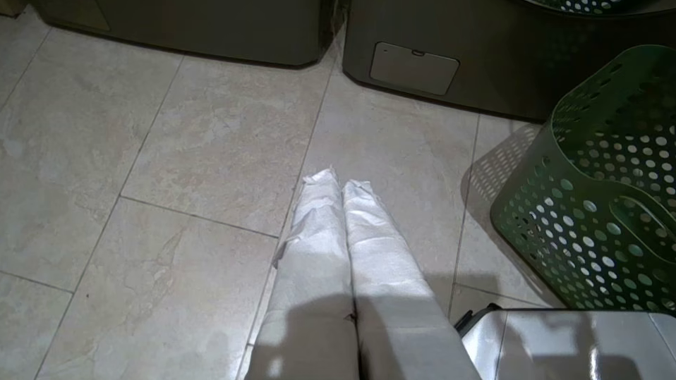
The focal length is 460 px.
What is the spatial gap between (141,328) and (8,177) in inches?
17.24

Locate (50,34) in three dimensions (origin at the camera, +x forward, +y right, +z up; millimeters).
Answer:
(1043, -686, 372)

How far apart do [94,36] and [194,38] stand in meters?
0.275

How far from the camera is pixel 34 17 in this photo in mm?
1061

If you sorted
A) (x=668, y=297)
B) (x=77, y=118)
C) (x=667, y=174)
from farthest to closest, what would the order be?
1. (x=77, y=118)
2. (x=667, y=174)
3. (x=668, y=297)

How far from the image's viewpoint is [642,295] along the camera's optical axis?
664 mm

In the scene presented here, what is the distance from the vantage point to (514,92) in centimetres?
95.9

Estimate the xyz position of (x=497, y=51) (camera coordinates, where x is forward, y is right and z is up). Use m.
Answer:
(0.874, 0.286, 0.251)

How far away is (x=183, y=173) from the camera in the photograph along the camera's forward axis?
92.3 cm

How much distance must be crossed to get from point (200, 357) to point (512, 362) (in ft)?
1.667

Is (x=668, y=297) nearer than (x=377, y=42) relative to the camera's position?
Yes

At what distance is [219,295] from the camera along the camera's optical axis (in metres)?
0.827

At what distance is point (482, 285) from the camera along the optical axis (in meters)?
0.877

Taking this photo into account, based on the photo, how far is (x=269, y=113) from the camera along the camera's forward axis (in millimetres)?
1001

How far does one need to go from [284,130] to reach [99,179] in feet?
1.310

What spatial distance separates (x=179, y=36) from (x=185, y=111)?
0.538ft

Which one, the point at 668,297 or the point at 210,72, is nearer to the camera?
the point at 668,297

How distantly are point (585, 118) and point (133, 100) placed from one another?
0.904m

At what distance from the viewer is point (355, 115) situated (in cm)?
101.6

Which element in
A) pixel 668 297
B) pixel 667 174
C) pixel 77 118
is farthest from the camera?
pixel 77 118

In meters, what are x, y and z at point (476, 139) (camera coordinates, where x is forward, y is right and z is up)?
(1.012, 0.292, 0.107)

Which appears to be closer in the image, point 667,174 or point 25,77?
point 667,174

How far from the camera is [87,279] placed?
816mm
